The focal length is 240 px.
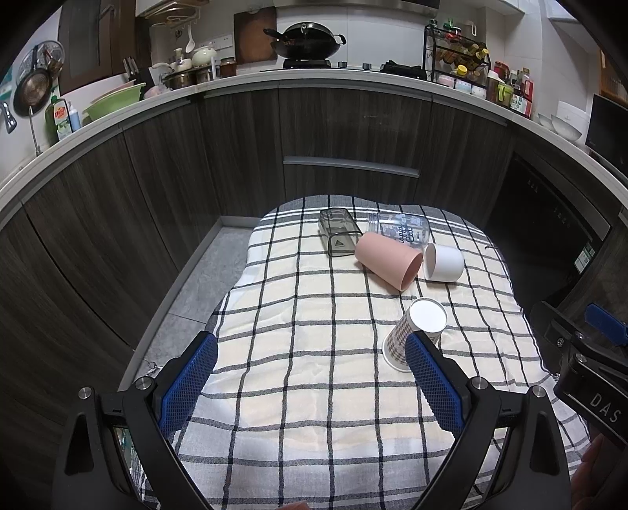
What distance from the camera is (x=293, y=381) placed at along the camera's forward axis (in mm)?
293

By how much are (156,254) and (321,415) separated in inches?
33.19

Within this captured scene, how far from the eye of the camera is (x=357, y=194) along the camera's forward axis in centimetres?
104.7

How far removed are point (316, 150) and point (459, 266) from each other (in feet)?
2.565

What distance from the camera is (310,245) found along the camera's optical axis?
19.14 inches

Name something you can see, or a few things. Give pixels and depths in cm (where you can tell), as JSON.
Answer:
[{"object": "pink cup", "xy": [386, 261], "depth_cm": 38.0}, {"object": "smoky square tumbler", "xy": [339, 235]}, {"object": "white cup", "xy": [443, 263], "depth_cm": 37.2}, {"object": "clear printed glass", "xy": [400, 230]}]

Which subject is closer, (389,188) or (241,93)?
(241,93)

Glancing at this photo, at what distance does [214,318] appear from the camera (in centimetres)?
36.4

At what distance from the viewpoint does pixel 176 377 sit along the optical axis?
0.229ft

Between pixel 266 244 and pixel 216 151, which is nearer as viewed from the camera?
pixel 266 244

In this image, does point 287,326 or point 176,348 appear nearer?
point 287,326

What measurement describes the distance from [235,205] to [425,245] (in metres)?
1.027

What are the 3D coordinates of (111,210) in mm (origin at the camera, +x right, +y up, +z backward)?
(-611, 171, -537)

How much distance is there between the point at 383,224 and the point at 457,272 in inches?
6.49

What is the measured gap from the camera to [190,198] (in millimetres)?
962

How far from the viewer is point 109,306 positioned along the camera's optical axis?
56.5 centimetres

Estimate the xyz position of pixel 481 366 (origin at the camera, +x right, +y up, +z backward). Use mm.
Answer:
(268, -158, -285)

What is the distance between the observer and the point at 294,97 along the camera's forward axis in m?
0.774
